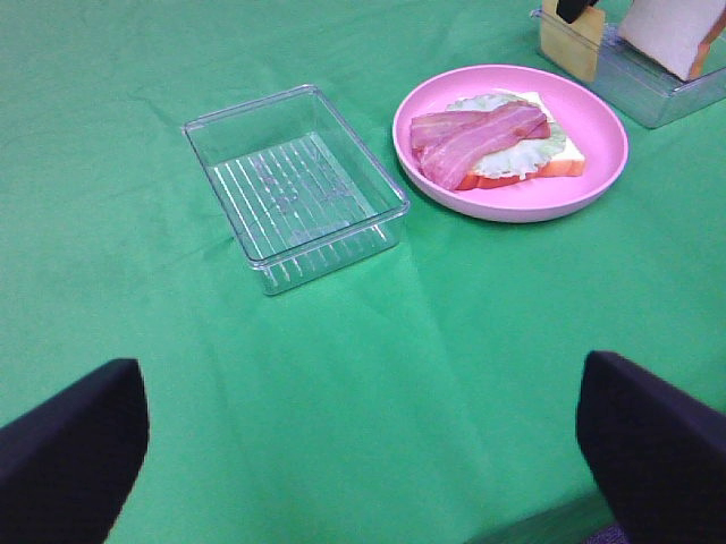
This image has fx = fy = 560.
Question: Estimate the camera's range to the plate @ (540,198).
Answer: around 0.495m

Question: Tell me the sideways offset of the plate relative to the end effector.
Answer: right 0.163m

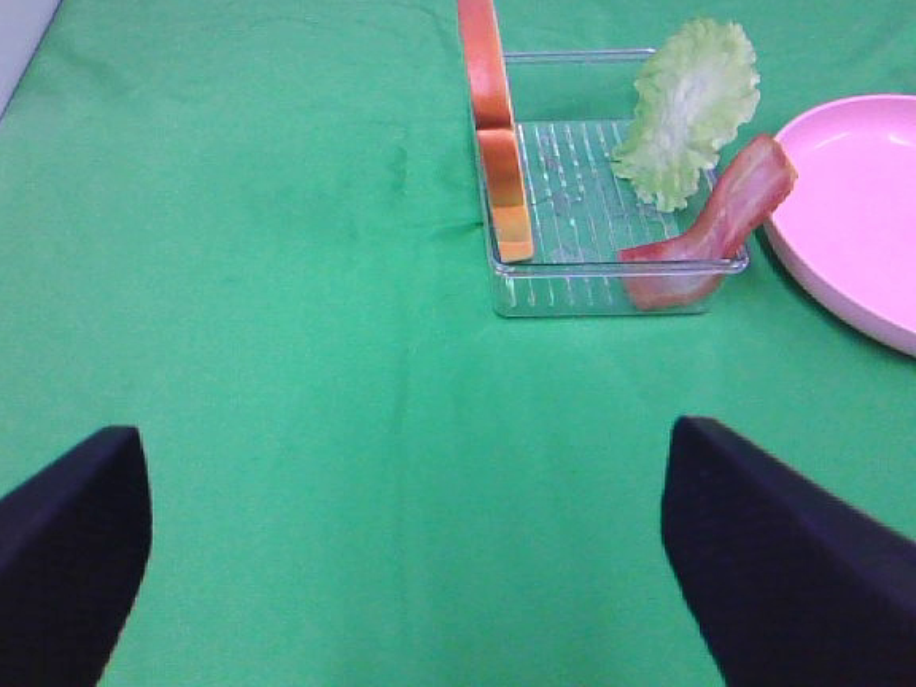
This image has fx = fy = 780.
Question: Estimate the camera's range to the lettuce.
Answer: around 0.471m

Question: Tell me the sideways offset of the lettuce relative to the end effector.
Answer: right 0.181m

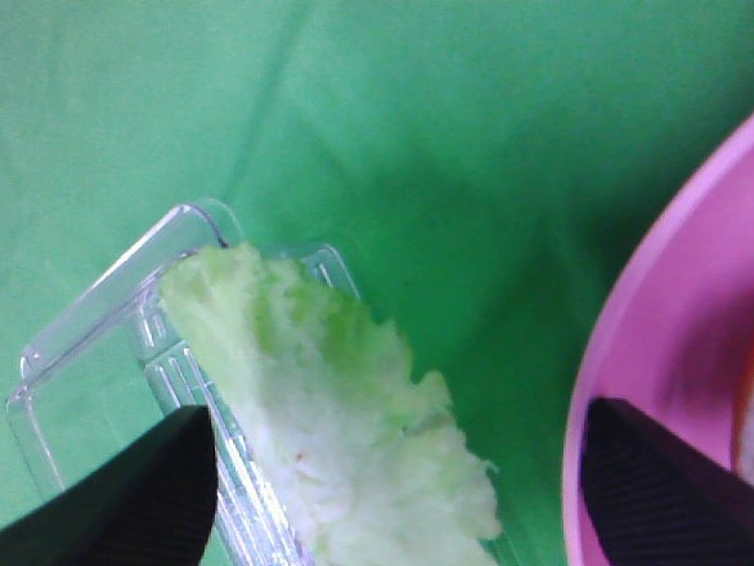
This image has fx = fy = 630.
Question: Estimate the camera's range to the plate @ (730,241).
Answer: around 0.110m

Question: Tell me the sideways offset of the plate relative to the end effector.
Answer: right 0.057m

